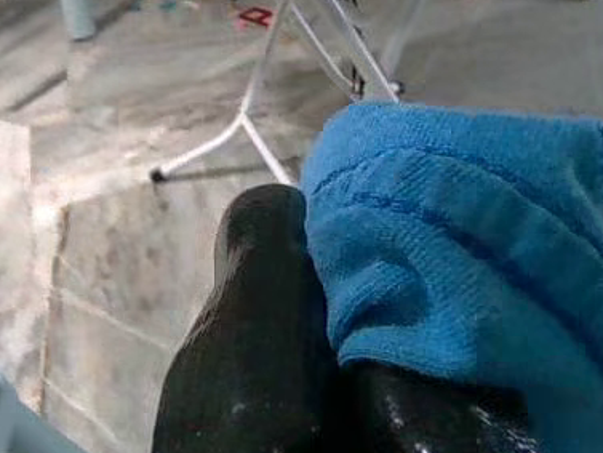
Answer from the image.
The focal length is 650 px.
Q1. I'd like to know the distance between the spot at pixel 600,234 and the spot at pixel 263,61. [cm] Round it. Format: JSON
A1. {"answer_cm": 113}

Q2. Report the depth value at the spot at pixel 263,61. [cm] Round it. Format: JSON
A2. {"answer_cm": 115}

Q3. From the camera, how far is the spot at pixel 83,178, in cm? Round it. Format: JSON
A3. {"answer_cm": 135}

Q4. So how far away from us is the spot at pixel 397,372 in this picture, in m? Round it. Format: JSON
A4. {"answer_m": 0.06}

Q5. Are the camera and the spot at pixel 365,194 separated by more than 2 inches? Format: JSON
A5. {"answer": true}

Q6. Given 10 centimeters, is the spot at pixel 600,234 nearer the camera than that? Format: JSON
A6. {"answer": true}

